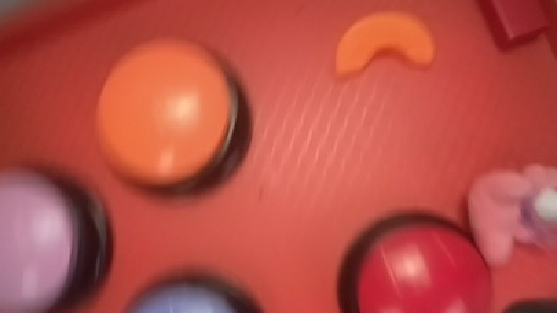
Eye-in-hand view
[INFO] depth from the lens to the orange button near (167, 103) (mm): 245
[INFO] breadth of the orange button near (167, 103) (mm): 76
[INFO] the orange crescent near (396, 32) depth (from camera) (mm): 273
